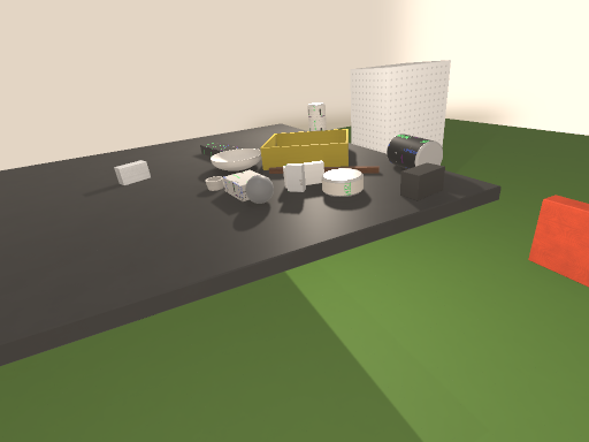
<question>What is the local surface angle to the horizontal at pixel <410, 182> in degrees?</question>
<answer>approx. 90 deg</answer>
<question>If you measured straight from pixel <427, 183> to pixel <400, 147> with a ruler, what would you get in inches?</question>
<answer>approx. 6.6 inches</answer>
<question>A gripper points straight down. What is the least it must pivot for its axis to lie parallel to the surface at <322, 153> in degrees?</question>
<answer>approx. 0 deg</answer>
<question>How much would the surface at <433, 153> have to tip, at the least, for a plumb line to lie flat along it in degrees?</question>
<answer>approx. 0 deg</answer>
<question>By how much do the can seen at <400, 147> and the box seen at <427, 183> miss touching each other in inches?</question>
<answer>approx. 2.0 inches</answer>
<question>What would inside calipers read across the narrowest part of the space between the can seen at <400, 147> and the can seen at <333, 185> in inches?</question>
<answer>approx. 4.7 inches</answer>
